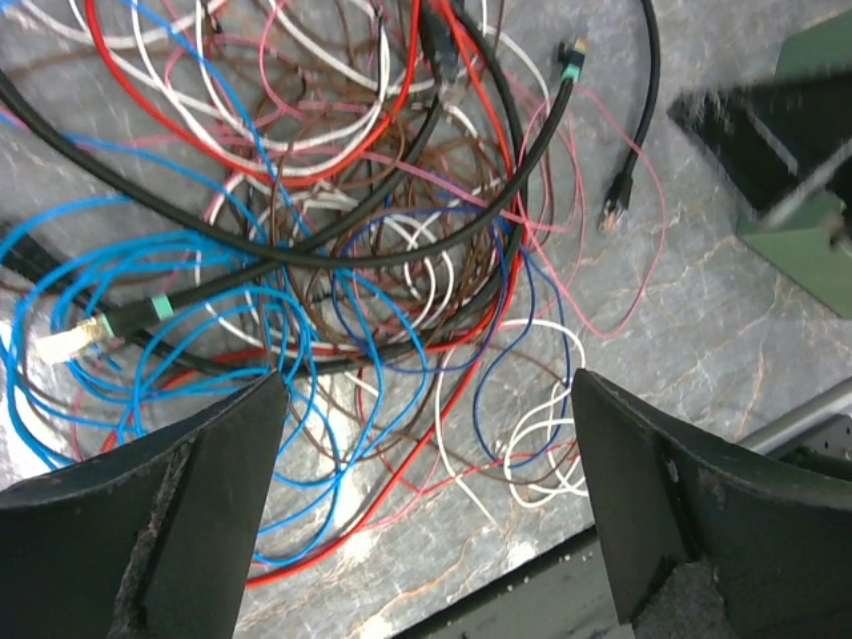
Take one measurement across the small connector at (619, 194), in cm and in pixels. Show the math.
Physical span ≈ 3.9 cm
Opposite edges: (608, 230), (626, 174)
Span in the image = √((626 - 608)² + (230 - 174)²) = 59 px
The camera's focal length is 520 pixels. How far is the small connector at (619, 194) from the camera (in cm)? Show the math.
Depth = focal length × physical span / span in the image = 520 × 3.9 / 59 = 34.4 cm
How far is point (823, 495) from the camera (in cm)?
6.2
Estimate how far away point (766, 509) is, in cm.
6.2
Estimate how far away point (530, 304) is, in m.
0.301
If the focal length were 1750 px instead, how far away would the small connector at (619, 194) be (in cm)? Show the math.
Depth = focal length × physical span / span in the image = 1750 × 3.9 / 59 = 115.7 cm
